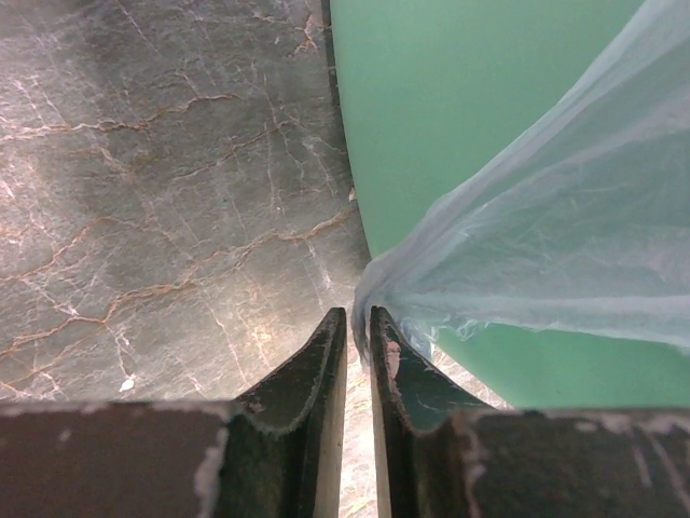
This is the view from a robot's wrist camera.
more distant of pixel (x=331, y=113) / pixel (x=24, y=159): pixel (x=331, y=113)
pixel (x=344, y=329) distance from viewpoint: 13 cm
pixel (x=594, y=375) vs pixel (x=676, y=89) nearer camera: pixel (x=676, y=89)
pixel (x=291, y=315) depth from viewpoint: 19 cm
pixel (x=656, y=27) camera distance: 11 cm
